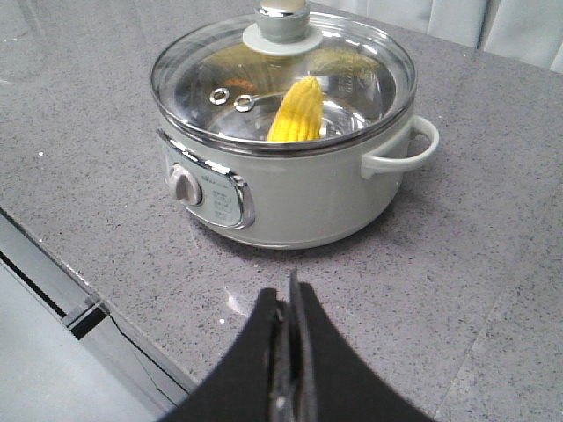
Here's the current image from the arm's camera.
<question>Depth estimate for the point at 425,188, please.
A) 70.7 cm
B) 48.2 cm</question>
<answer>B</answer>
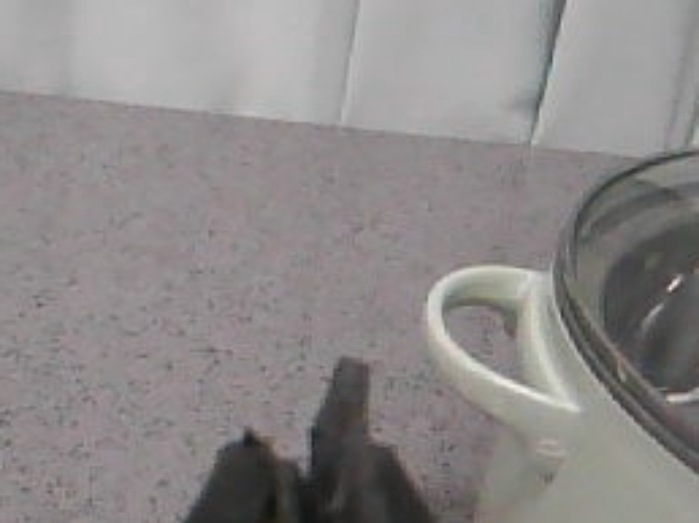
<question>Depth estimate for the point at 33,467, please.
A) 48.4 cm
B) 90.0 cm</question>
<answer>A</answer>
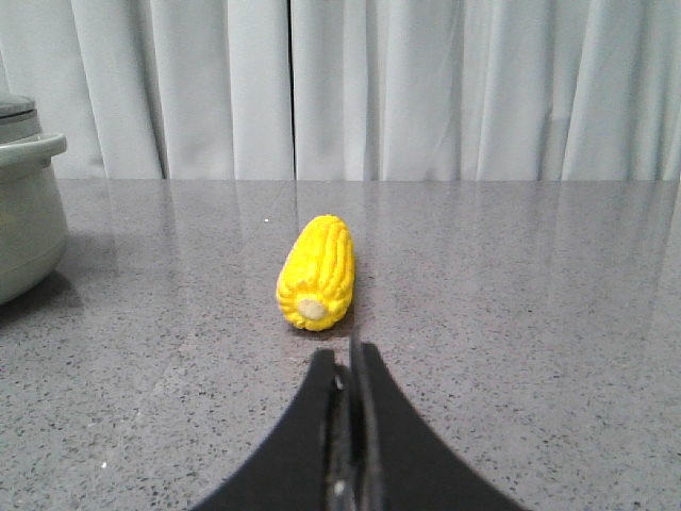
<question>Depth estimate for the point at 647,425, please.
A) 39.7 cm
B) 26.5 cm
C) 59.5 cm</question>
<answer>B</answer>
